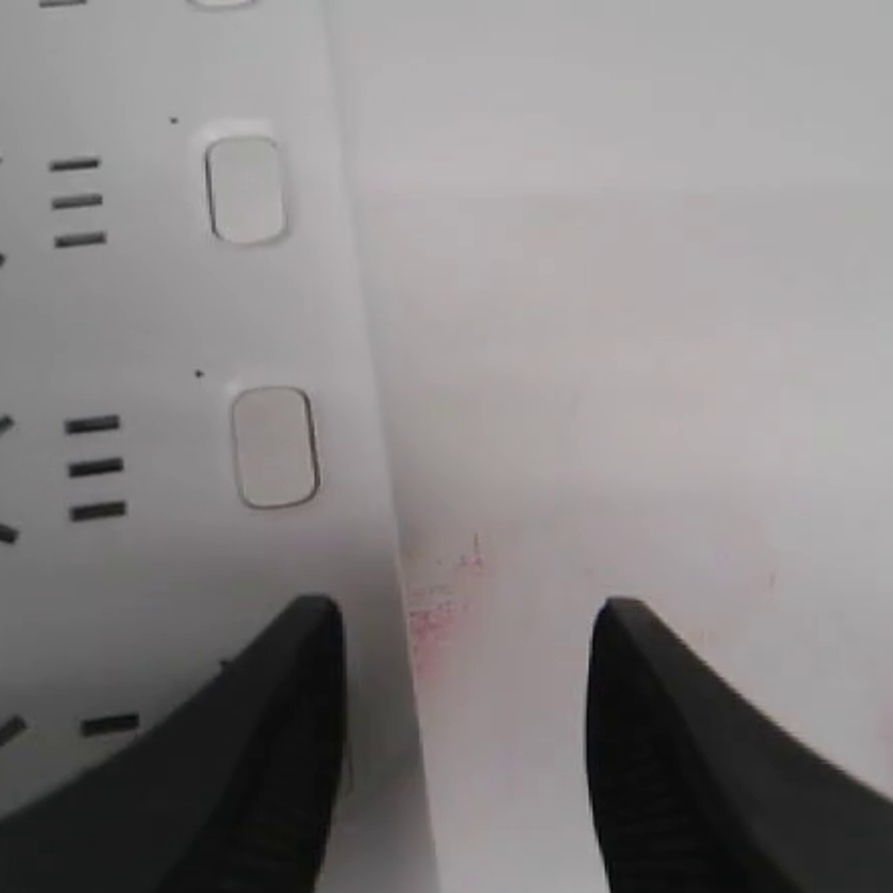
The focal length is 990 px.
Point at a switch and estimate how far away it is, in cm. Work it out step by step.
Location: (244, 166)
Edge pixels: (241, 137), (251, 245)
Apparent span = sqrt((251 - 241)^2 + (245 - 137)^2) = 108 px
Physical span: about 1.9 cm
Distance from the camera = focal length * physical span / apparent span = 990 * 1.9 / 108 = 17.4 cm
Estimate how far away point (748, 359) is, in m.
0.196
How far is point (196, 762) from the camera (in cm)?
8.1
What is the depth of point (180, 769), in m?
0.080
